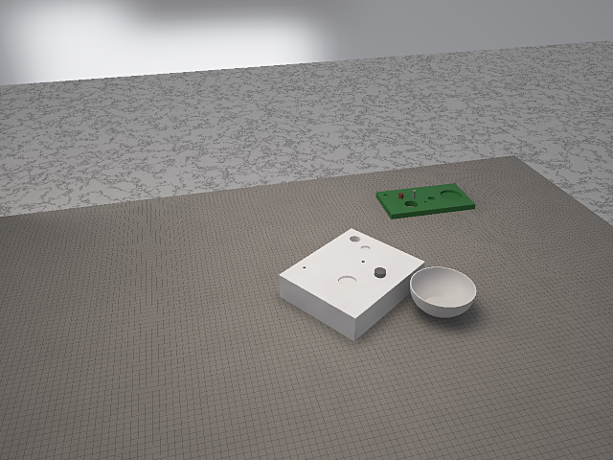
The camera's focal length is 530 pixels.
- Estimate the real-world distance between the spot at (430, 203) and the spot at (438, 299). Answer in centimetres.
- ~28.5 cm
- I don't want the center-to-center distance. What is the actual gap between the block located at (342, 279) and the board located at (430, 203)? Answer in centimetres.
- ~13.0 cm
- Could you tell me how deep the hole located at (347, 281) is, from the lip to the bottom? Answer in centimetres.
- ~0.4 cm
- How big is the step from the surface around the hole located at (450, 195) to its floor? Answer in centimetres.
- ~0.5 cm
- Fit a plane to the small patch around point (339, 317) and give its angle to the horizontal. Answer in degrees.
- ~90°
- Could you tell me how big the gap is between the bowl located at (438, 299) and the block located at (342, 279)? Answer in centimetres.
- ~0.5 cm
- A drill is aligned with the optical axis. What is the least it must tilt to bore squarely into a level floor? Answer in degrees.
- ~58°
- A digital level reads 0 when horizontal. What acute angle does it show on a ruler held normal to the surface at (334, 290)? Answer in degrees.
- ~89°
